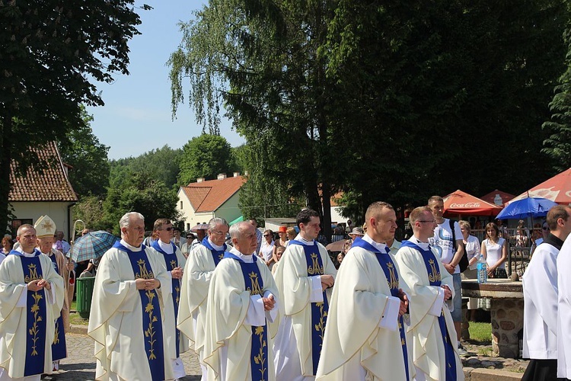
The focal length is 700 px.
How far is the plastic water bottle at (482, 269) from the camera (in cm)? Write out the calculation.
Opposite edges: (481, 255), (482, 282)
Physical size ≈ 37.4 cm
Size in the image = √((482 - 481)² + (282 - 255)²) = 27 px
Distance from the camera = focal length × physical size / size in the image = 700 × 37.4 / 27 = 969.6 cm
